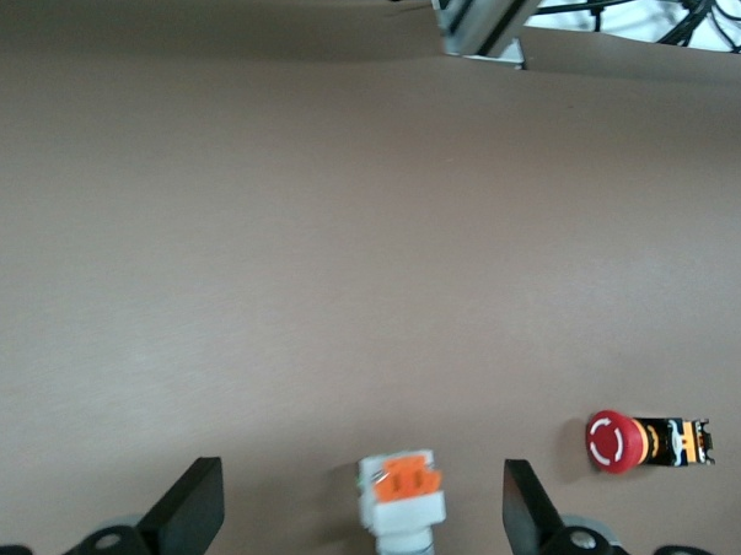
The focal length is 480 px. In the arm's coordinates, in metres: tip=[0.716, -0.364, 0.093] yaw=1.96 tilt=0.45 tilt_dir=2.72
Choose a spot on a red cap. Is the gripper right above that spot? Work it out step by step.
Red cap: at (616, 441)
Where the gripper would land: (313, 444)
Offset right in the image ≈ 0.182 m
Offset up in the image ≈ -0.007 m
Image right, in the arm's axes = (cos(yaw), sin(yaw)) = (cos(1.96), sin(1.96)) = (-0.379, 0.925)
Image up, in the arm's axes = (-sin(yaw), cos(yaw)) = (-0.925, -0.379)
Move = offset right * image right + offset up * image up = 0.182 * (-0.379, 0.925) + (-0.007) * (-0.925, -0.379) = (-0.063, 0.171) m
New position = tip + move = (0.716, -0.364) + (-0.063, 0.171) = (0.653, -0.193) m
Length of the move = sqrt((-0.063)^2 + 0.171^2) = 0.182 m
Lined up (within 0.02 m)? 0.182 >= 0.02, so no
